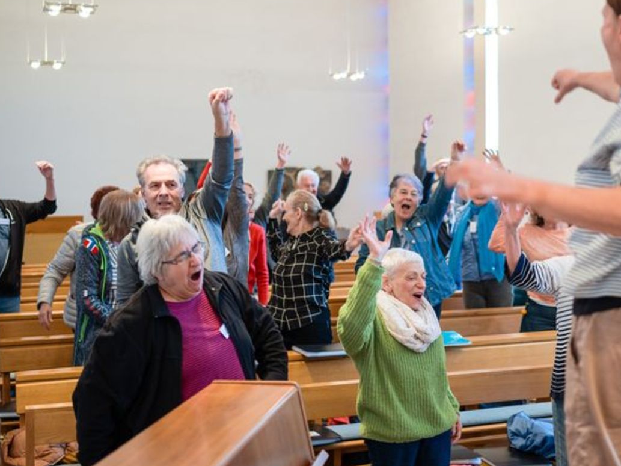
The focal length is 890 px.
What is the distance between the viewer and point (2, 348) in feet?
16.7

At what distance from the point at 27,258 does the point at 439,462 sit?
32.6ft

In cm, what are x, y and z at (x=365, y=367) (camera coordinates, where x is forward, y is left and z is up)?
(338, -21, -51)

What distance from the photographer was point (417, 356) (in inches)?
134

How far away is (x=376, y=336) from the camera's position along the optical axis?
3402mm

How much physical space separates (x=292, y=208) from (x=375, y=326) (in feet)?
6.23

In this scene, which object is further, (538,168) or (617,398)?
(538,168)

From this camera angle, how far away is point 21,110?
1350 centimetres

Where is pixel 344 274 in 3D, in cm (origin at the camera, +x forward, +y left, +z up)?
(934, -35, -44)

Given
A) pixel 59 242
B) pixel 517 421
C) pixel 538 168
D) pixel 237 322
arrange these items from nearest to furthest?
pixel 237 322
pixel 517 421
pixel 538 168
pixel 59 242

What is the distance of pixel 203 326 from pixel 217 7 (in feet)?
40.2

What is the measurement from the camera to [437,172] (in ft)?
22.3

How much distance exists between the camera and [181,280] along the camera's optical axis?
2788 millimetres

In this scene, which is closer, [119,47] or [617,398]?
[617,398]

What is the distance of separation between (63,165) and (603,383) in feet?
42.5

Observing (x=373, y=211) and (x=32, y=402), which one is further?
(x=373, y=211)

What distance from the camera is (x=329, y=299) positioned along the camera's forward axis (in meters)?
6.48

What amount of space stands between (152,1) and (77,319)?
34.8 feet

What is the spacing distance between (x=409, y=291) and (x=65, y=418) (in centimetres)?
145

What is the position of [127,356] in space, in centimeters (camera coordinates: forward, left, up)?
(269, 55, -37)

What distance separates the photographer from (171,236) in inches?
111

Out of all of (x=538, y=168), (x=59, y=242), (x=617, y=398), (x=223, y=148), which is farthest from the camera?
(x=59, y=242)

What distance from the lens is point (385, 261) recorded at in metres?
3.54
